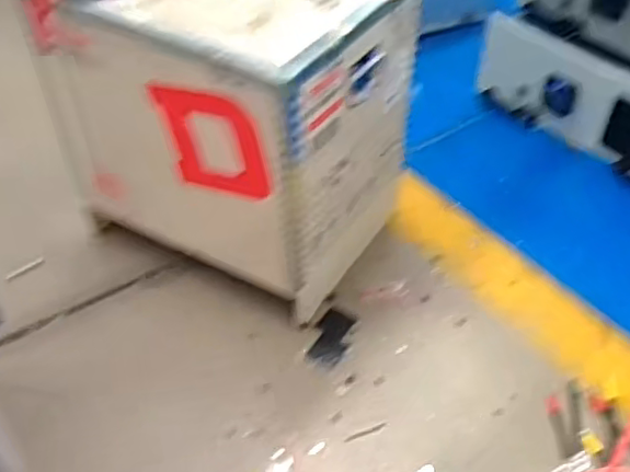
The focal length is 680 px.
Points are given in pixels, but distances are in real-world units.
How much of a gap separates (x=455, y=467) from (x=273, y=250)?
0.410 metres

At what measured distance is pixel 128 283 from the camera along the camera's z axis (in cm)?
123.7

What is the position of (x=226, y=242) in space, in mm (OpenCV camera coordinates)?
(-132, 11, 1063)

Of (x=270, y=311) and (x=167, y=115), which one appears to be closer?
(x=167, y=115)

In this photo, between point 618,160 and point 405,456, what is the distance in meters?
0.841

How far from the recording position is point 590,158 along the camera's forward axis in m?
1.445

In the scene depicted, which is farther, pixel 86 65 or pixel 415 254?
pixel 415 254

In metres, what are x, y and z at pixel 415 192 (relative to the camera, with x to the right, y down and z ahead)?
(0.197, -0.084, 1.308)

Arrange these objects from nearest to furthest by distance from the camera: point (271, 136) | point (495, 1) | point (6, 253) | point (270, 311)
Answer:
1. point (271, 136)
2. point (270, 311)
3. point (6, 253)
4. point (495, 1)

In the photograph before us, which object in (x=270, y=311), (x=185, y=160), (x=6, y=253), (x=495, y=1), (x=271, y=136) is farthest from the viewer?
(x=495, y=1)

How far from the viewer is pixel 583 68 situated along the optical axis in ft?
4.474

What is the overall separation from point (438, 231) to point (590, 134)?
0.451m

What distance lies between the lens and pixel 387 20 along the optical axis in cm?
97.8

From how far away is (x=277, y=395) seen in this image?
3.365 feet

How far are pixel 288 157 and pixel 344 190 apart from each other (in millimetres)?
172

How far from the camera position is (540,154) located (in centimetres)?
151.0

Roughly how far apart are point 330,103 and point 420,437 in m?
0.493

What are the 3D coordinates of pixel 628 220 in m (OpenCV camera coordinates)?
(0.687, -0.035, 1.427)

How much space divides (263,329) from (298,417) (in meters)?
0.182

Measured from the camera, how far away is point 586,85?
1.382 meters

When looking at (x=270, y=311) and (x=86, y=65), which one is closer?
(x=86, y=65)

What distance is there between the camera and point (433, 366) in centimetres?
106.6

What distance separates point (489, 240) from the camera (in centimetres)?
123.2
